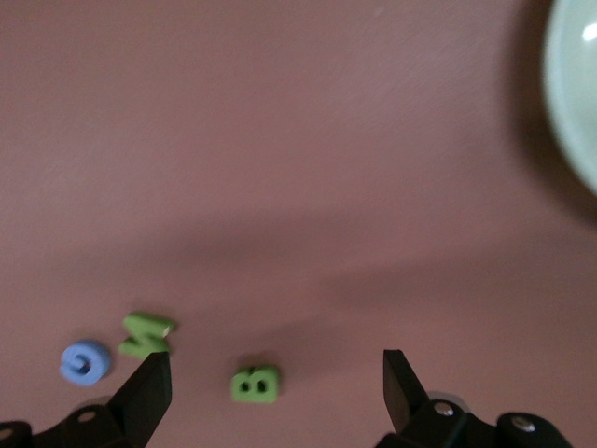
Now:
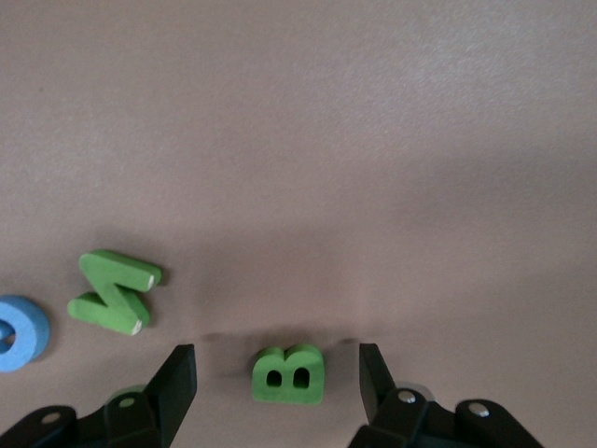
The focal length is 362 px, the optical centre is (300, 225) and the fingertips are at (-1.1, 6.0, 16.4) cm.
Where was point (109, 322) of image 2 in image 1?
[143, 356]
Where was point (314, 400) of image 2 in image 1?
[271, 400]
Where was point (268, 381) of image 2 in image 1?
[240, 389]
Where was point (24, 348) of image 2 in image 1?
[96, 371]
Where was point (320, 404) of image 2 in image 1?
[275, 402]
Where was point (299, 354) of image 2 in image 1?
[260, 371]
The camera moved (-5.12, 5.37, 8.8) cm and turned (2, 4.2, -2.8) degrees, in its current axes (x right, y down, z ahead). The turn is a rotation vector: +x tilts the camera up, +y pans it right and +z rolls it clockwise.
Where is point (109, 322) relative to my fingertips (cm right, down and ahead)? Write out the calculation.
In image 1: (143, 356)
Lens distortion: small
Corrected for the turn = (143, 356) rotated by (-2, -4.2, 2.8) degrees = (101, 367)
Parallax in y = 367 - 322 = 45 px
Pixels from centre = 367 - 225 = 142 px
Depth = (focal length × move down - pixels from centre × move ahead) / parallax = (362 × 5.37 - 142 × 8.8) / 45 = (1943.94 - 1249.6) / 45 = 694.34 / 45 = 15.4 cm
Right of the camera = (x - centre x) × depth / focal length = (109 - 300) × 15.4 / 362 = -8.1 cm
Down from the camera = (y - centre y) × depth / focal length = (322 - 225) × 15.4 / 362 = 4.1 cm
Offset = (right, down, depth) - fingertips = (-8.1, 4.1, 15.4) - (-1.1, 6.0, 16.4) = (-7.0, -1.9, -1.0) cm
Between the fingers? no
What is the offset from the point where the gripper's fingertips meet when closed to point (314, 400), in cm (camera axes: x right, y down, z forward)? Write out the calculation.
In image 1: (271, 400)
Lens distortion: small
Corrected for the turn = (271, 400) rotated by (-2, -4.2, 2.8) degrees = (234, 415)
Parallax in x = 234 - 314 = -80 px
Pixels from centre = 234 - 300 = -66 px
Depth = (focal length × move right - pixels from centre × move ahead) / parallax = (362 × (-5.12) - (-66) × 8.8) / (-80) = (-1853.44 - (-580.8)) / (-80) = -1272.64 / (-80) = 15.9 cm
Right of the camera = (x - centre x) × depth / focal length = (314 - 300) × 15.9 / 362 = 0.6 cm
Down from the camera = (y - centre y) × depth / focal length = (400 - 225) × 15.9 / 362 = 7.7 cm
Offset = (right, down, depth) - fingertips = (0.6, 7.7, 15.9) - (-1.1, 6.0, 16.4) = (1.7, 1.7, -0.5) cm
Between the fingers? maybe
